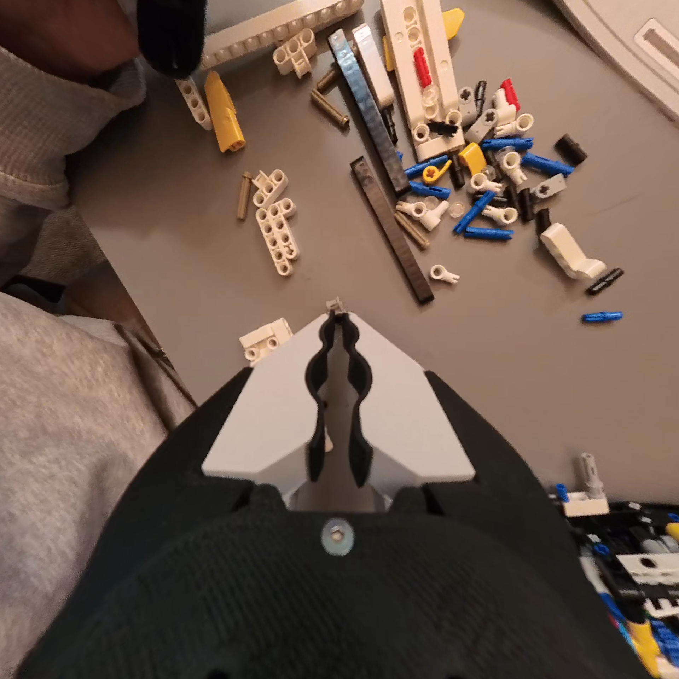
How much greater is the camera distance to pixel (143, 426) than to pixel (374, 32) (mm)?
Answer: Just about 70 millimetres.
Let me know the depth of pixel (604, 330). Measure in mm.
Answer: 154 millimetres or so.
If I drew a straight line from pixel (231, 63) to pixel (374, 32), how long would it be (mm)?
Answer: The distance is about 79 millimetres.
Guess how far pixel (231, 63) is from the lens. Measure in mm.
Answer: Its depth is about 160 millimetres.
I want the one farther from the camera, pixel (100, 426) or pixel (40, 141).
Answer: Pixel (100, 426) is deeper.
How far into the scene is pixel (662, 309), counting from the camera (mm)?
Answer: Depth: 149 millimetres.
Say how far pixel (100, 426) is from pixel (662, 309). Measure in mm.
Answer: The distance is about 359 millimetres.
